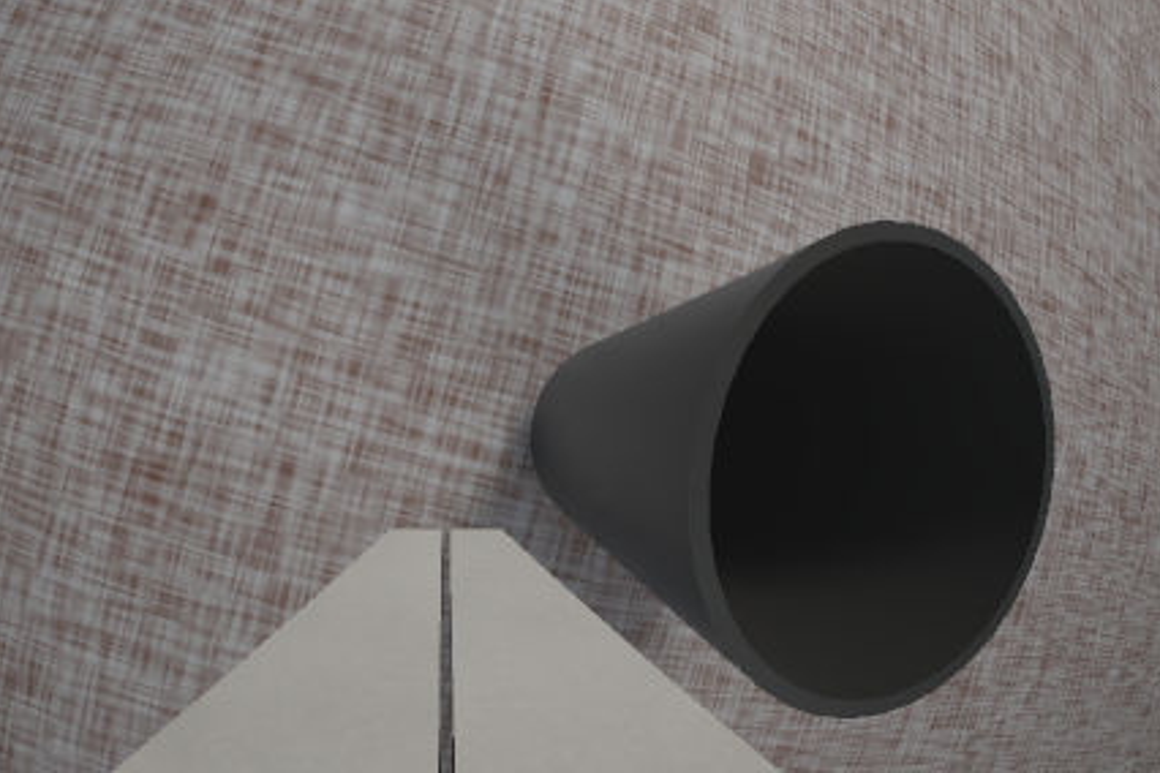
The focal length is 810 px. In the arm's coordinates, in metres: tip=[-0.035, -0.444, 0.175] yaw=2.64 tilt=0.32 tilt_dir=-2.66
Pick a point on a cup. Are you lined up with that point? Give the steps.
Cup: at (818, 464)
Going straight down, the gripper lands at: (373, 471)
Gap right in the picture ≈ 0.097 m
Gap up in the picture ≈ 0.002 m
Picture right, in the arm's axes = (cos(yaw), sin(yaw)) = (cos(2.64), sin(2.64)) = (-0.877, 0.481)
Picture up, in the arm's axes = (-sin(yaw), cos(yaw)) = (-0.481, -0.877)
Move = gap right × picture right + gap up × picture up = 0.097 × (-0.877, 0.481) + 0.002 × (-0.481, -0.877) = (-0.086, 0.045) m
Goal = tip + move = (-0.035, -0.444) + (-0.086, 0.045) = (-0.121, -0.399) m
Distance to move = √((-0.086)² + 0.045²) = 0.097 m
Lined up (within 0.02 m)? 0.097 ≥ 0.02, so no
